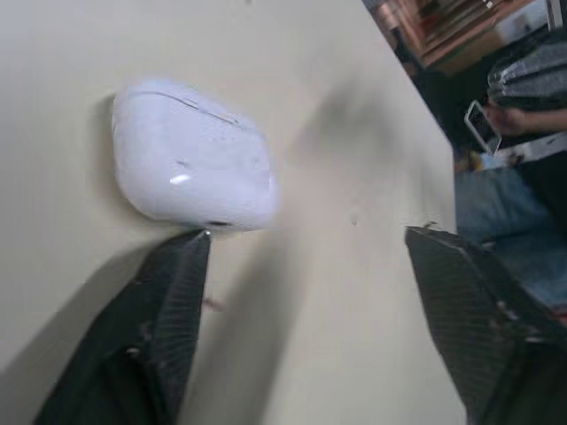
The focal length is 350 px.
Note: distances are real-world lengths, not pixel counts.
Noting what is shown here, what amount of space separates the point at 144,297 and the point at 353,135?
0.193 m

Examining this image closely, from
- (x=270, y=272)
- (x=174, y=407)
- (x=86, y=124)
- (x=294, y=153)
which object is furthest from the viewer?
(x=294, y=153)

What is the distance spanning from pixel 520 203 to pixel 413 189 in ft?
2.753

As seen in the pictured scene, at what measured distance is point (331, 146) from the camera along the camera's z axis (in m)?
0.202

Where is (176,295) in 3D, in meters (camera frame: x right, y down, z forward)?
(-0.023, 0.017, 0.074)

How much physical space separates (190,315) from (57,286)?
1.13 inches

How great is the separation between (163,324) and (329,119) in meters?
0.173

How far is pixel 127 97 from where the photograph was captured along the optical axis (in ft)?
0.283

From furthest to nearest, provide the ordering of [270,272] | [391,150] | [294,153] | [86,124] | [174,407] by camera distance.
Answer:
[391,150]
[294,153]
[270,272]
[86,124]
[174,407]

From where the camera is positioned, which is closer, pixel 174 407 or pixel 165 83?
pixel 174 407

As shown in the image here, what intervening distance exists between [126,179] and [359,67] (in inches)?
10.41

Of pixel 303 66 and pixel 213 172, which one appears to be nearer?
pixel 213 172

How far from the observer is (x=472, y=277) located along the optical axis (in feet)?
0.226

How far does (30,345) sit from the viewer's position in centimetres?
6.8

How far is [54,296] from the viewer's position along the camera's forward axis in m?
0.073

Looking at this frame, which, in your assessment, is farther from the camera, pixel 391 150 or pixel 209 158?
pixel 391 150

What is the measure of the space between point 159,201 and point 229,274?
0.114 ft

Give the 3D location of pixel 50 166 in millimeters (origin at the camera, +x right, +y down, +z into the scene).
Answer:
(-55, -11, 81)

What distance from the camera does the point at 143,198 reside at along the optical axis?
83mm

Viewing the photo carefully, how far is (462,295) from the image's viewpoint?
0.233ft

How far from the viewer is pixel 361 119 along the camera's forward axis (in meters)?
0.256

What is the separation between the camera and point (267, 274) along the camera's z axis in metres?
0.121

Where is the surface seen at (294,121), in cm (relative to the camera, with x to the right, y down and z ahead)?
(0.4, -4.7, 18.1)
